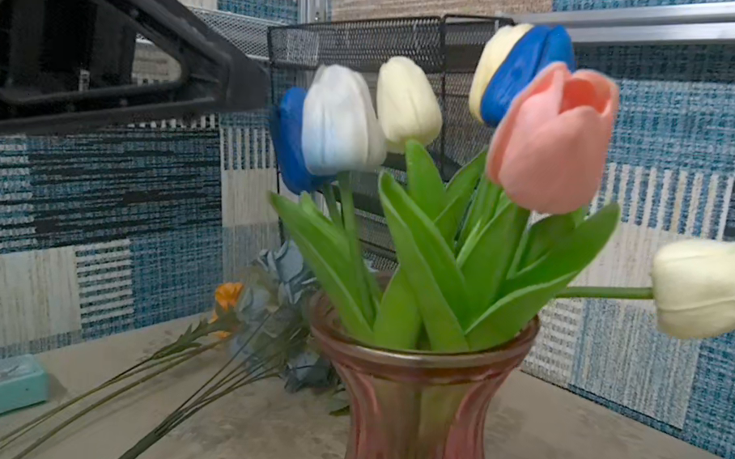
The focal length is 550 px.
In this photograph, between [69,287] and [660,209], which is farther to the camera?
[69,287]

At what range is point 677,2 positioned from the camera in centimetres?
52.9

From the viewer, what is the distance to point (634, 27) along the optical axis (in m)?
0.522

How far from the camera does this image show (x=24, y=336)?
732 millimetres

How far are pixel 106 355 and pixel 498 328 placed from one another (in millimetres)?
606

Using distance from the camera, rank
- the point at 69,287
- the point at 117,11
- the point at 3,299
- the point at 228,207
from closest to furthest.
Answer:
the point at 117,11
the point at 3,299
the point at 69,287
the point at 228,207

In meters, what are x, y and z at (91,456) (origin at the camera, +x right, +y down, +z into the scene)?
(-0.239, 0.187, 0.488)

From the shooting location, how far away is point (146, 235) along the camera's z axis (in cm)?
81.3

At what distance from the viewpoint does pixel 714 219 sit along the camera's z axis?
52.8 centimetres

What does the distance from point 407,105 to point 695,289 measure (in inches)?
5.75

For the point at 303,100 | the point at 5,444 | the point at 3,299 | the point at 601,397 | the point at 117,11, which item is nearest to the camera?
the point at 117,11

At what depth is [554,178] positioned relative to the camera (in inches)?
5.95

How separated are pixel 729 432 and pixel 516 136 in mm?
548

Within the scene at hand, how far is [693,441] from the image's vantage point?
0.555m

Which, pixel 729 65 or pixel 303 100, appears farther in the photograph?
pixel 729 65

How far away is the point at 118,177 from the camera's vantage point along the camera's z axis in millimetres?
775

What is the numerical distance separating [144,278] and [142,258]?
2.8cm

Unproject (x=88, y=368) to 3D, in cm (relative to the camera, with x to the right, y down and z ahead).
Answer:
(-31.5, 15.1, 64.2)

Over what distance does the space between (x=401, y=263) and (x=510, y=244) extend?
1.54 inches

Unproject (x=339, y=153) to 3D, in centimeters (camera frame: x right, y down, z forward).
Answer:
(-1.0, -2.8, 21.9)

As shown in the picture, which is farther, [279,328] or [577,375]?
[577,375]

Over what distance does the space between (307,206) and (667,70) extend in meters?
0.482

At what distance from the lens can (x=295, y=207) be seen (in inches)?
9.15
